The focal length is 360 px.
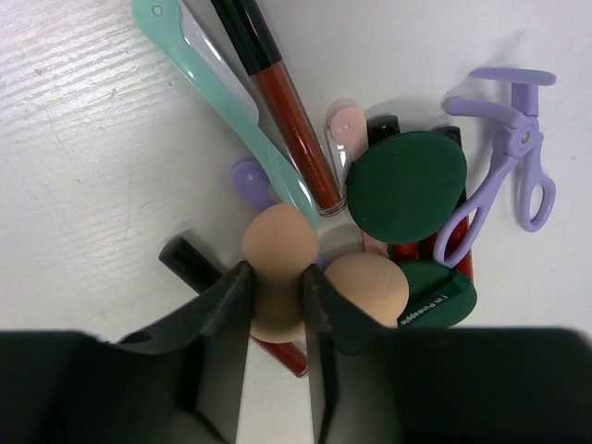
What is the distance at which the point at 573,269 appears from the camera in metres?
0.227

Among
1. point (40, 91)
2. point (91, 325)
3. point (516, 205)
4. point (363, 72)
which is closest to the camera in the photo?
point (40, 91)

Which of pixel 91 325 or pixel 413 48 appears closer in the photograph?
pixel 413 48

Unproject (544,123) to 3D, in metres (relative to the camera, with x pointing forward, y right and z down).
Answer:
(0.172, 0.121, -0.050)

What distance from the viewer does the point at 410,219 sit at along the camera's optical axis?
15.6cm

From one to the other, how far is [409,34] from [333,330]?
0.392ft

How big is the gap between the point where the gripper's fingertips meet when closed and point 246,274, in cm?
2.4

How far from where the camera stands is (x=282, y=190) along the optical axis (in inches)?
5.96

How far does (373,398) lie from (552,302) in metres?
0.258

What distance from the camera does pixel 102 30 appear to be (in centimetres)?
11.5

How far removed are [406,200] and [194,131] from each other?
0.292 feet

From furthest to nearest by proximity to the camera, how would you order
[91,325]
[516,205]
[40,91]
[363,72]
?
1. [516,205]
2. [91,325]
3. [363,72]
4. [40,91]

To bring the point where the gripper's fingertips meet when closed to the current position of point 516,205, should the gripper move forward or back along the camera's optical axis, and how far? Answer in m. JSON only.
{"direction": "forward", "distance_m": 0.042}

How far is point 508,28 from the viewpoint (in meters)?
0.147

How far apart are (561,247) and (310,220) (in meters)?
0.164

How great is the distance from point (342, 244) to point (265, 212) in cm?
5.2

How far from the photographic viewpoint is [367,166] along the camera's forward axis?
0.475 ft

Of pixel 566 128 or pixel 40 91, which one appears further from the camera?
pixel 566 128

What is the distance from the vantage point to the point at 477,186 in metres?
0.178

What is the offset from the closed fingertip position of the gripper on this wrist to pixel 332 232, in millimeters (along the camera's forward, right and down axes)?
(20, 24, -15)

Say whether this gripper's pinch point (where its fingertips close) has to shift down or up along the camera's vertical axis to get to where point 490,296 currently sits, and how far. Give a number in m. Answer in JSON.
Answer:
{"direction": "down", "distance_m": 0.025}

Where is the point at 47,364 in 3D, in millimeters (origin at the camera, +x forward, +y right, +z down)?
(32, -22, 12)

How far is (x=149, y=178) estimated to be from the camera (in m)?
0.139

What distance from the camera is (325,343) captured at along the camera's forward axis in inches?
2.72

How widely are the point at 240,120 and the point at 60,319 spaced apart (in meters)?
0.116

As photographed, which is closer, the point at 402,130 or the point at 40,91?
the point at 40,91

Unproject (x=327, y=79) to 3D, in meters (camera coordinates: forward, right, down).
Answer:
(0.138, 0.014, -0.057)
